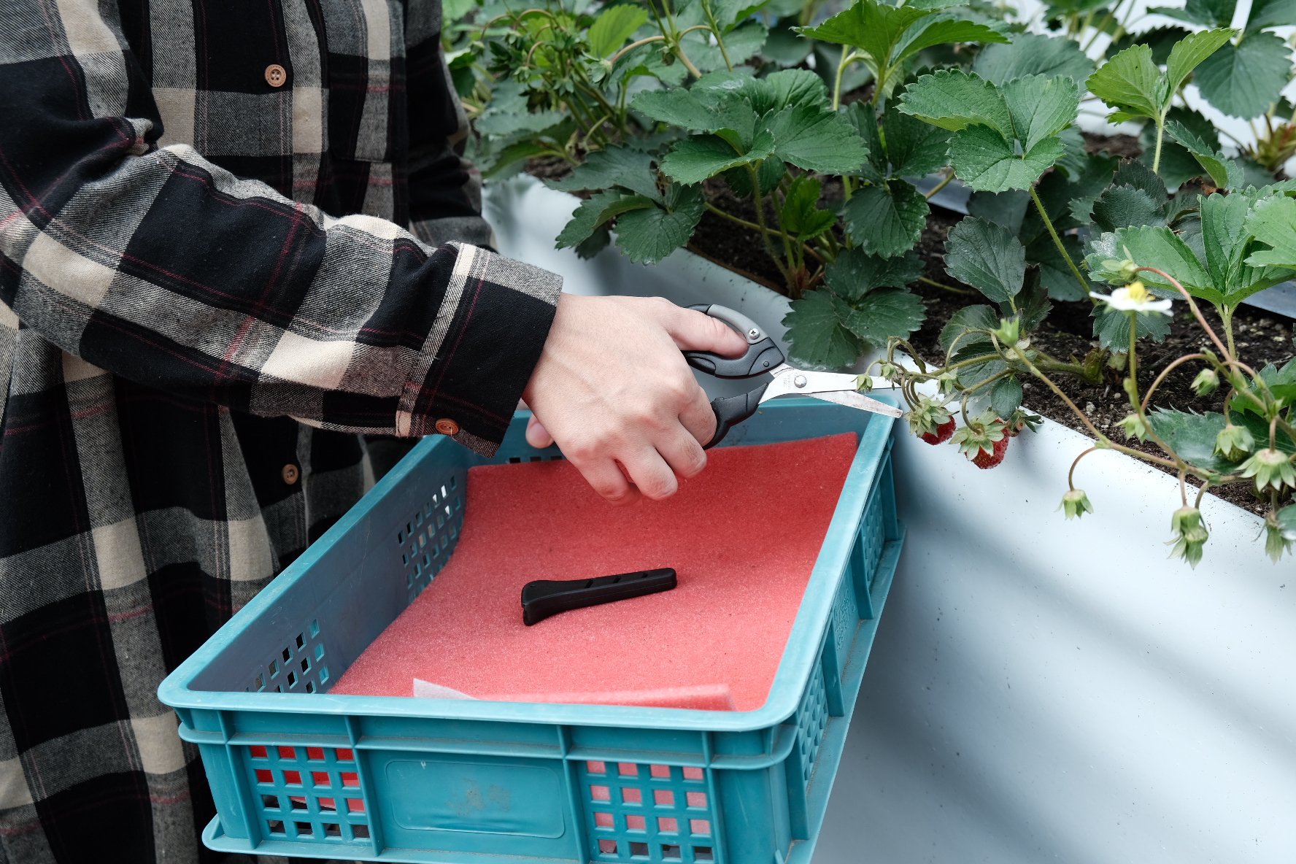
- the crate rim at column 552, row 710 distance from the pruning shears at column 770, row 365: 25.6 cm.
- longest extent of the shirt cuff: 9.6 cm.
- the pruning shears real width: 6.6 cm.
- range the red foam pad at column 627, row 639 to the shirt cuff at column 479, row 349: 17.7 cm.
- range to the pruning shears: 75.0 cm.
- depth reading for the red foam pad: 72.7 cm.
